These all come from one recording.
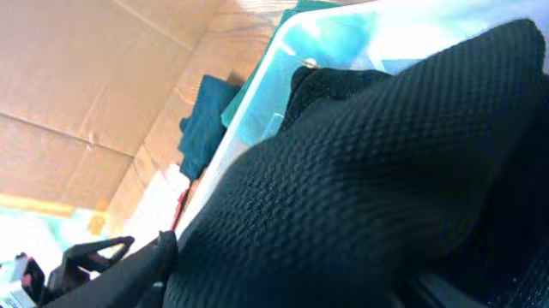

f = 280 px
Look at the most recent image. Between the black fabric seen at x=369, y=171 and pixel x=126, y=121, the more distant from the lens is pixel x=126, y=121.
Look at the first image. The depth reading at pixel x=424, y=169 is 8.5 centimetres.
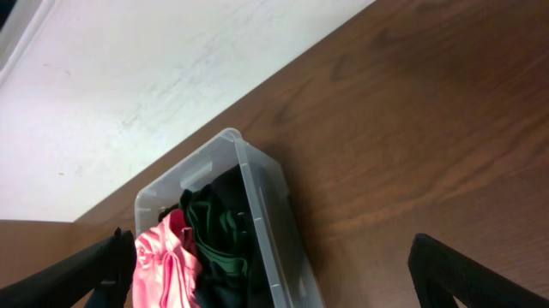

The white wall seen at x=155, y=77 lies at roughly 51.1 centimetres from the camera.
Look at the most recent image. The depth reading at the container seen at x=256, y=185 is 38.5 centimetres.
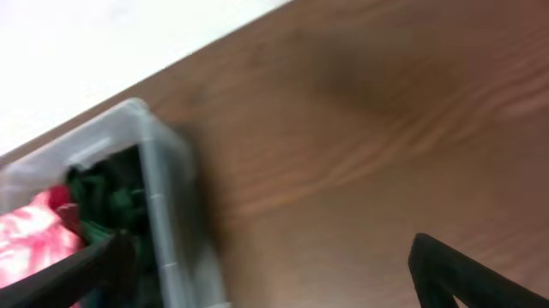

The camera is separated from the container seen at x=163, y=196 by 32.8 centimetres.
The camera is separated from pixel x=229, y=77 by 50.7 centimetres.
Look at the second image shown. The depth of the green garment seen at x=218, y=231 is 38.8 centimetres.
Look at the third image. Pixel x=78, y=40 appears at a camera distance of 45.5 centimetres.
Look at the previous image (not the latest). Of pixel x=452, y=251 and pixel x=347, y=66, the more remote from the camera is pixel x=347, y=66.
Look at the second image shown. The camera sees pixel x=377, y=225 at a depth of 39.1 centimetres.
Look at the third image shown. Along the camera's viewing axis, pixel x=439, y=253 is 8.1 centimetres out.
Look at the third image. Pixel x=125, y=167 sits 37.4 centimetres from the camera.
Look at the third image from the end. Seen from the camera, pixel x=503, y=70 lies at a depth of 9.4 centimetres.
